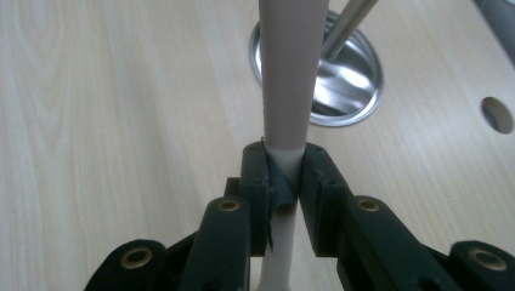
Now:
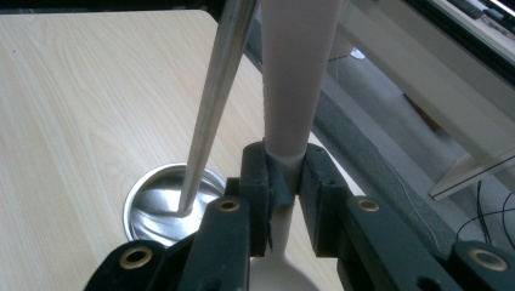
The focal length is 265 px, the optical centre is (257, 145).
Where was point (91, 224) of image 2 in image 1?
[213, 39]
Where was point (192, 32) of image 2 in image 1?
out of view
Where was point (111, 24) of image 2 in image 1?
out of view
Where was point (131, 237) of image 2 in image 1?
[256, 65]
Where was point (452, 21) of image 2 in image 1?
out of view
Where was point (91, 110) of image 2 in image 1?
out of view
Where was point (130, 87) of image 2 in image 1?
out of view
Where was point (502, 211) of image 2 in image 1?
out of view
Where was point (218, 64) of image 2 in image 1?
moved
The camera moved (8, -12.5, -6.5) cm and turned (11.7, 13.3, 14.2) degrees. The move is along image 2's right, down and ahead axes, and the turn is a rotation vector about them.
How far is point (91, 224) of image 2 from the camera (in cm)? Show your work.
Match in image 1: (213, 39)
Lens distortion: small
Without the rotation = (213, 39) rotated by (-11.7, -13.3, -14.2) degrees = (132, 114)
Shift in y = 114 − 224 = -110 px
Pixels from centre = 114 − 145 = -31 px
Depth = (focal length × move down − pixels from centre × move ahead) / shift = (265 × (-12.5) − (-31) × (-6.5)) / (-110) = (-3312.5 − 201.5) / (-110) = -3514 / (-110) = 31.9 cm
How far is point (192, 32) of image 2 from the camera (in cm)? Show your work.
Match in image 1: out of view, so can't triangulate
Depth by eye ≈ 59.9 cm
